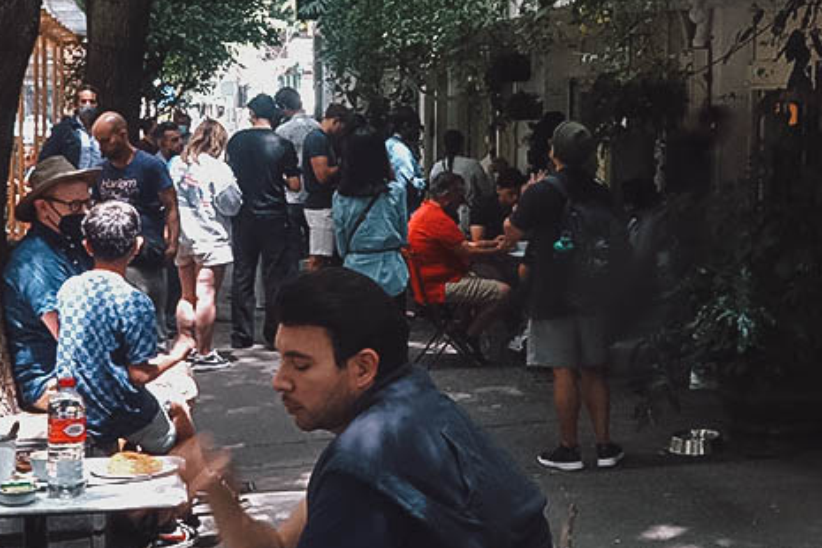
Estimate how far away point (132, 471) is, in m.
4.779
